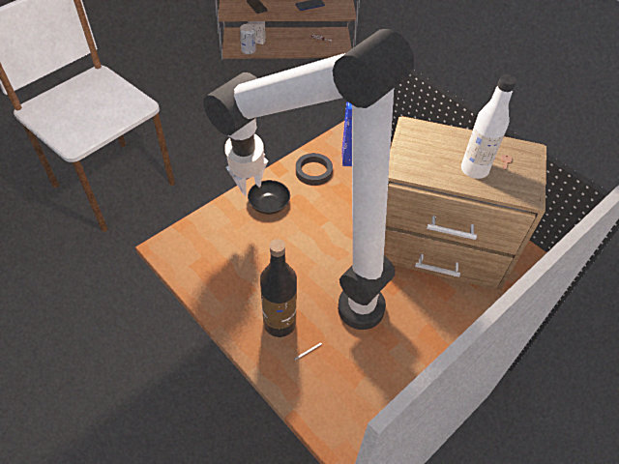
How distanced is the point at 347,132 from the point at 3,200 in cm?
183.4

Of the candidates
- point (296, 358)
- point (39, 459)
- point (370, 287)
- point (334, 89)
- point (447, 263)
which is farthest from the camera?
point (39, 459)

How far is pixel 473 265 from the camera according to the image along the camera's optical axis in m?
1.307

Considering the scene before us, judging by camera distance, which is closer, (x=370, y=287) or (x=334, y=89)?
(x=334, y=89)

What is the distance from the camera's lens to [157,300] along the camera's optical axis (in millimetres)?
2259

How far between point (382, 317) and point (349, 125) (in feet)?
1.714

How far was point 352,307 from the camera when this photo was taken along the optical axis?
1275mm

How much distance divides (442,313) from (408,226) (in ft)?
0.761

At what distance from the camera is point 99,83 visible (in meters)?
2.367

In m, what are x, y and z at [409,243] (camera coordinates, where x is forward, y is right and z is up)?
(1.307, 0.234, -0.026)

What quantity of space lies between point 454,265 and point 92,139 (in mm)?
1507

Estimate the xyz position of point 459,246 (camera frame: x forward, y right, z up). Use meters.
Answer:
(1.269, 0.341, -0.032)

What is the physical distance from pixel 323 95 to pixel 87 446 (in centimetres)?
159.3

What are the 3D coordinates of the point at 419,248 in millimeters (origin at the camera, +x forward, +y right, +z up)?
(1314, 257, -40)

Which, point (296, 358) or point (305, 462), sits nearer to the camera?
point (296, 358)

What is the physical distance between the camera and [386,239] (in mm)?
1319

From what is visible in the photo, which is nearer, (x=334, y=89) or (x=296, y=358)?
(x=334, y=89)

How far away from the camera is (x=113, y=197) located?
2585 millimetres

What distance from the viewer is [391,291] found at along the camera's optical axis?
135.7 cm

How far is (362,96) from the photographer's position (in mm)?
819

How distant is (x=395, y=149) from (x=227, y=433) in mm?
1226

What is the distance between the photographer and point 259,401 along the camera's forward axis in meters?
2.014

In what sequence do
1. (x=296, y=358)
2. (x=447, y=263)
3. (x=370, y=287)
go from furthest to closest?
(x=447, y=263), (x=296, y=358), (x=370, y=287)
